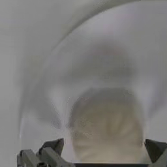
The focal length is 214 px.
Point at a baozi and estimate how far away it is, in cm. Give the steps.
Pixel: (107, 124)
Opposite edges: (69, 126), (142, 126)
Size in the image = 142 − 69 = 73 px
Physical size ≈ 8.8 cm
Distance from the camera = focal length × physical size / size in the image = 214 × 8.8 / 73 = 25.8 cm
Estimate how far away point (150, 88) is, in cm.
25.8
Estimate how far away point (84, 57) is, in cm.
24.3
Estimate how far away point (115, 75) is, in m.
0.252
